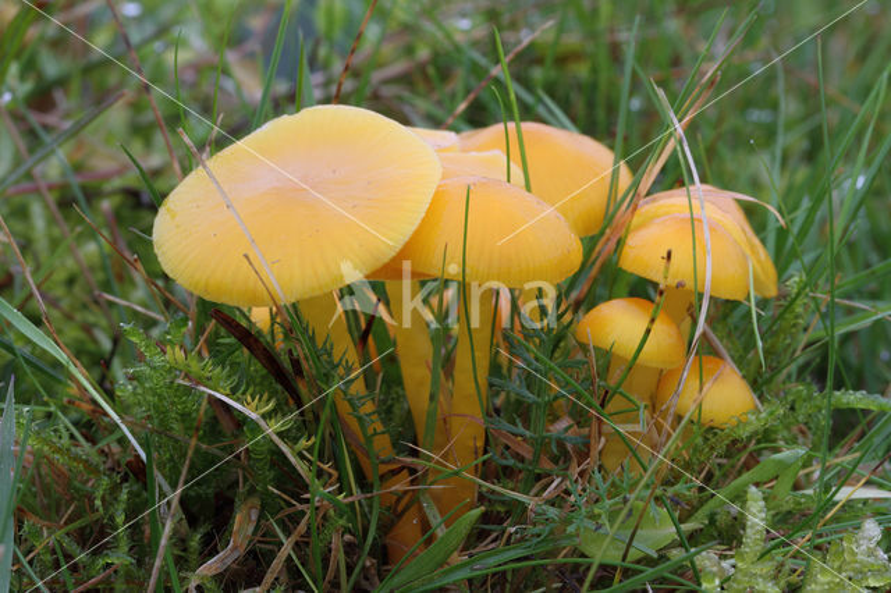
Prompt: Find the distance between pixel (444, 231) and the camera. In m, please.
Response: Somewhere near 0.164 meters.

Prompt: Calculate the distance from the cluster of mushrooms at pixel (467, 235) to the thin stick at pixel (235, 215). In m, please.
Response: Approximately 0.035 meters.

Prompt: How much distance separates the camera from the curved mushroom stalk at pixel (379, 437), in m?
Response: Roughly 0.185 meters from the viewpoint.

